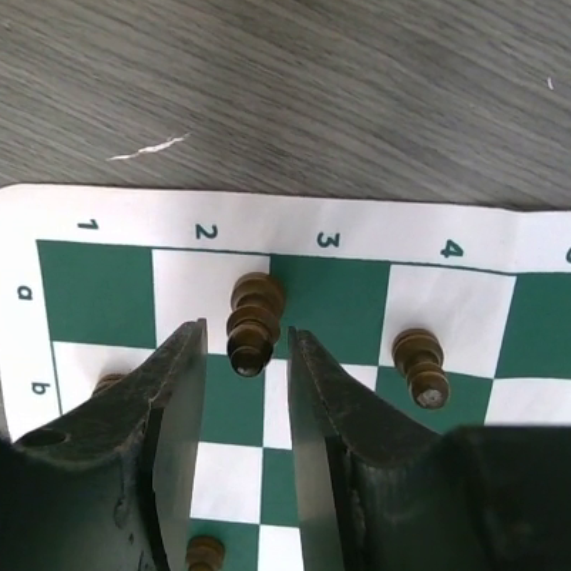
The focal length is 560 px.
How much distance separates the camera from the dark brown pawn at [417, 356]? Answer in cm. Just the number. 16.8
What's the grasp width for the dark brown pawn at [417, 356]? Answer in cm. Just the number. 1.2
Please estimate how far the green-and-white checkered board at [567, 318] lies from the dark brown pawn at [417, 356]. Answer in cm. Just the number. 4.9
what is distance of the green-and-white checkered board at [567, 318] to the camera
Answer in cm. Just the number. 17.1
